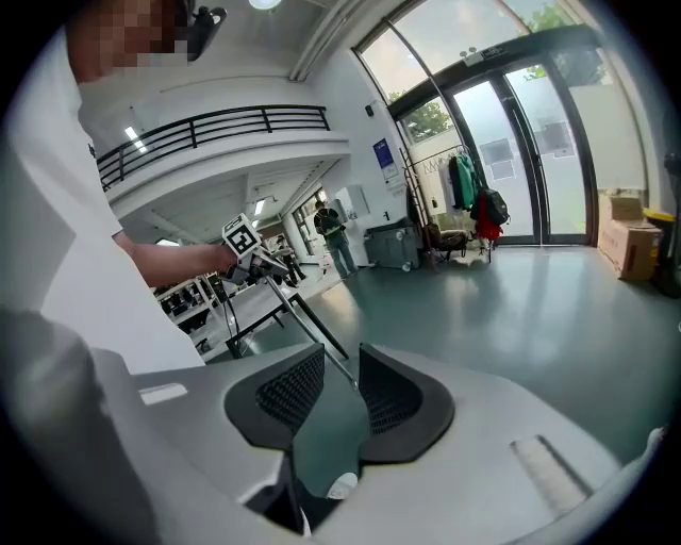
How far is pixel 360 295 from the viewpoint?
7.631 feet

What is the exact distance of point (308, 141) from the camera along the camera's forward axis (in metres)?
2.331

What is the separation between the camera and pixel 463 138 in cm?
151.6

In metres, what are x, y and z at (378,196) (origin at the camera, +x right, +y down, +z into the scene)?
(0.694, -1.394, 2.886)

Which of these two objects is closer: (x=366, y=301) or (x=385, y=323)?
(x=385, y=323)

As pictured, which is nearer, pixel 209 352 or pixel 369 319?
pixel 369 319

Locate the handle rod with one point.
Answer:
[306, 328]

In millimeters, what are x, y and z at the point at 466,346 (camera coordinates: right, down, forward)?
(878, 547, 902)

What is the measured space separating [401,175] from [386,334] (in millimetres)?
2396

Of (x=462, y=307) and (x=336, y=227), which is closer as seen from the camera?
(x=462, y=307)

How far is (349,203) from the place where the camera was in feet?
10.296

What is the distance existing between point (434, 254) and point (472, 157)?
59.55 inches

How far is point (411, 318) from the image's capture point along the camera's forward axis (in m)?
1.437

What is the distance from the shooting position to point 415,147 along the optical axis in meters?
2.120

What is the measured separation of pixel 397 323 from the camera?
4.822 ft

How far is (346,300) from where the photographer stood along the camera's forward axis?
2.349 meters

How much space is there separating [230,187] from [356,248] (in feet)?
9.588

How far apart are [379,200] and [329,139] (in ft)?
4.936
